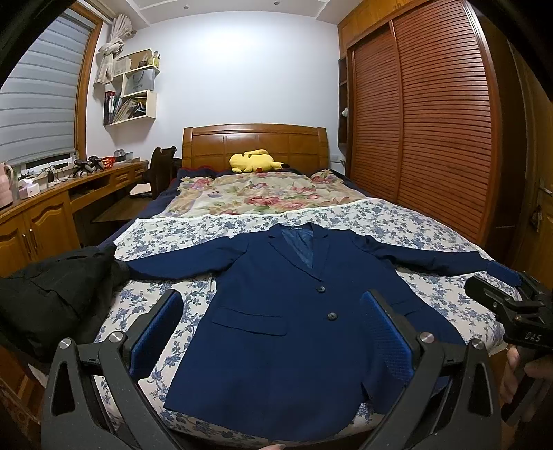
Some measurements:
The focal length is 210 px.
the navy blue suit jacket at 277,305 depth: 15 inches
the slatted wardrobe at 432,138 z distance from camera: 29 inches
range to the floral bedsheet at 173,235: 27 inches
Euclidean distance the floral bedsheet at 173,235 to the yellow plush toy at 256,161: 46 inches
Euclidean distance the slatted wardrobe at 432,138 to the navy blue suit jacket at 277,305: 41 inches
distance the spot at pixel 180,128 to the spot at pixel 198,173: 24 inches
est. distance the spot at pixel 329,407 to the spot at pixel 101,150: 90 inches
